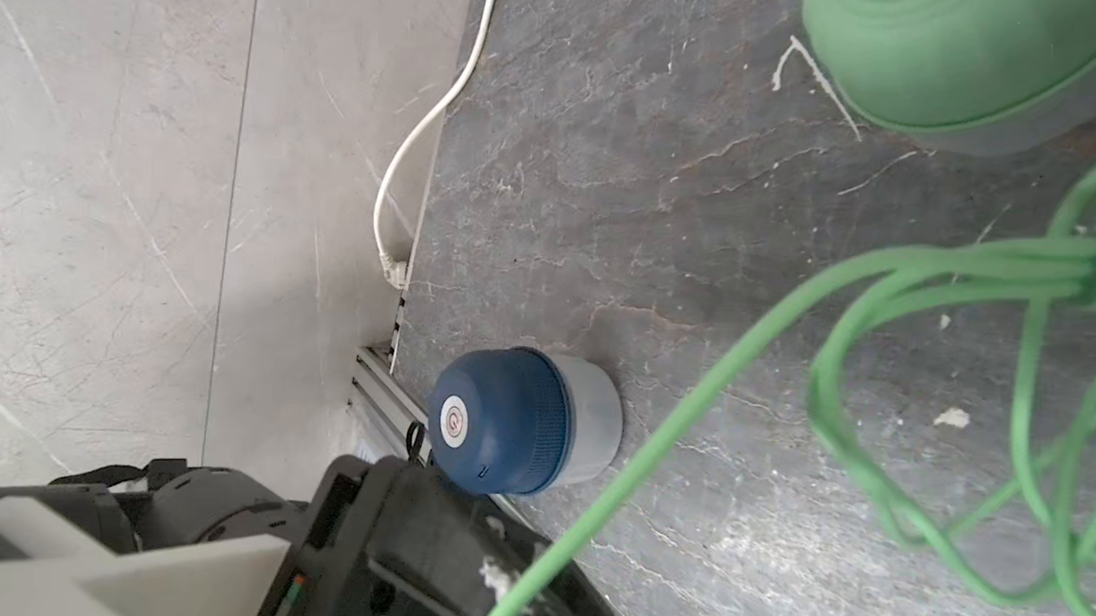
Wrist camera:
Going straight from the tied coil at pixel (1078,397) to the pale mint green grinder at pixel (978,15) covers 14.6 centimeters.
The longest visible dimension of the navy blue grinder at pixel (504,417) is 12.9 centimeters.
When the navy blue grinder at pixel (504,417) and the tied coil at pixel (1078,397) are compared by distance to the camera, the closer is the tied coil.
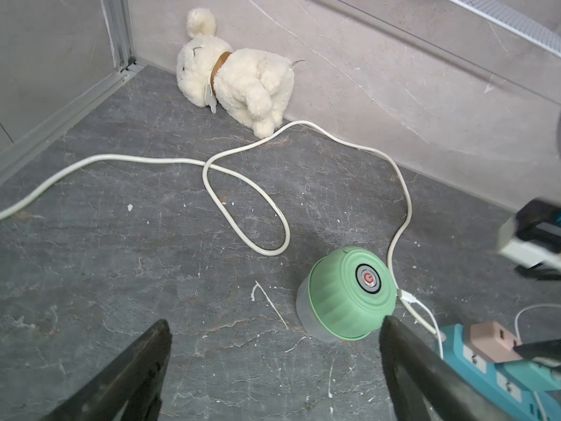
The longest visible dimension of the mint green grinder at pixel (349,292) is 12.2 centimeters.
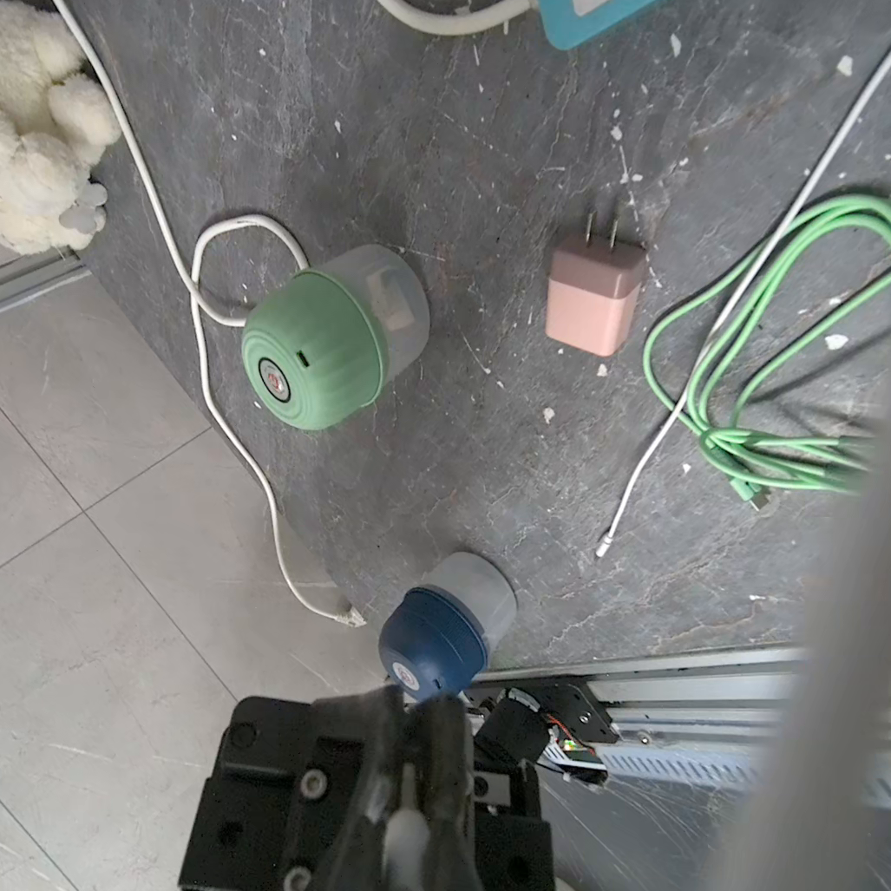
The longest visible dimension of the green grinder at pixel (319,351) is 12.8 centimeters.
